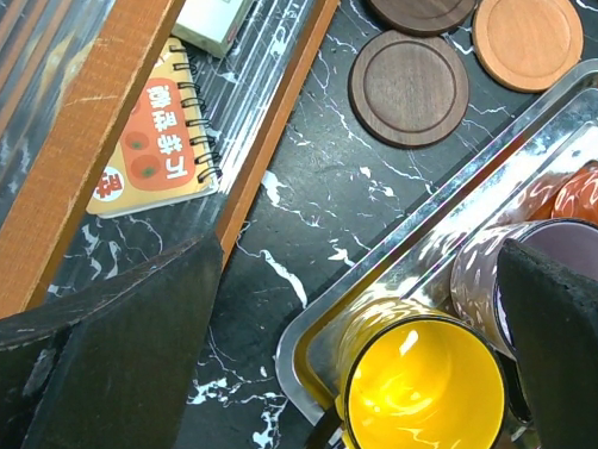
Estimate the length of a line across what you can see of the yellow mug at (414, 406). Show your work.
True span: about 8.8 cm
Endpoints: (340, 380), (497, 435)
Apparent span = sqrt((497 - 340)^2 + (435 - 380)^2) = 166 px
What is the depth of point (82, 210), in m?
0.166
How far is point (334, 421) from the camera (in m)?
0.290
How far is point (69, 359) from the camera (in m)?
0.074
